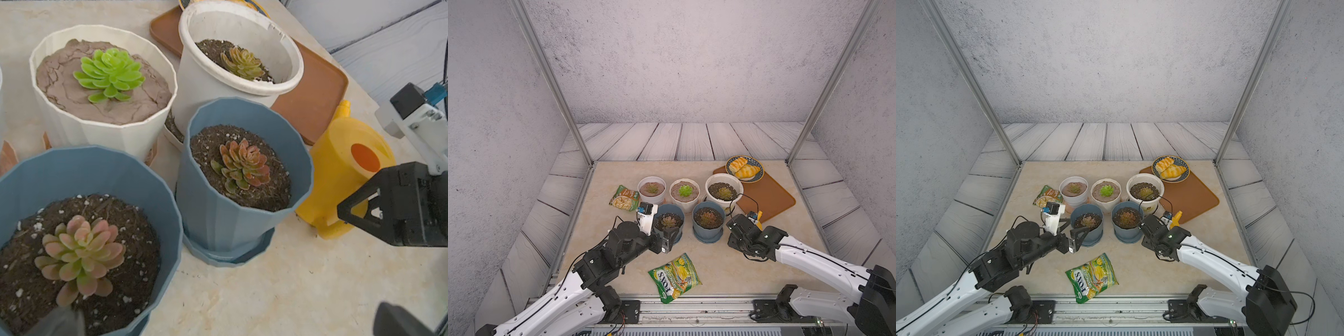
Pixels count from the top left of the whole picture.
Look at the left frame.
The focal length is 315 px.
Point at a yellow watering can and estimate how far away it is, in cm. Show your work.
Pixel: (344, 159)
Edges: (307, 222), (371, 128)
Apparent span = sqrt((371 - 307)**2 + (222 - 128)**2) = 114 px
Real span ~ 14.4 cm
Distance = focal length * real span / apparent span = 315 * 14.4 / 114 = 39.8 cm
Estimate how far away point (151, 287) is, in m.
0.25
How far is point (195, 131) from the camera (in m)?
0.34
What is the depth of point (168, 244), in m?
0.25
